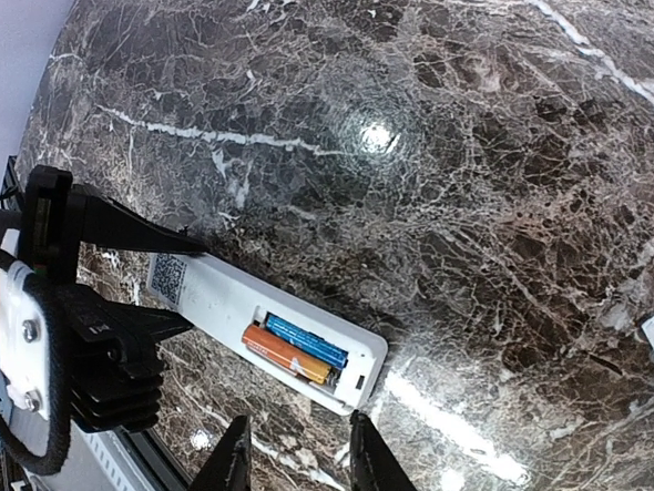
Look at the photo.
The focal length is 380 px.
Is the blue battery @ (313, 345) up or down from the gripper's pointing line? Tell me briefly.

It's down.

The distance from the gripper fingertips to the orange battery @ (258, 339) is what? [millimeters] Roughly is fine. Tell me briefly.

Something like 79 mm.

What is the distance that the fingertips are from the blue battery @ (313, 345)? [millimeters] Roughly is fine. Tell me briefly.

Estimated at 66 mm.

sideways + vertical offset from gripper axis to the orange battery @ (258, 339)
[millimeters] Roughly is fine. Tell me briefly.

Go 19 mm to the left and 28 mm down.

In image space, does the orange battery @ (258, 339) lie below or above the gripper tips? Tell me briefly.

In the picture, the orange battery @ (258, 339) is above the gripper tips.

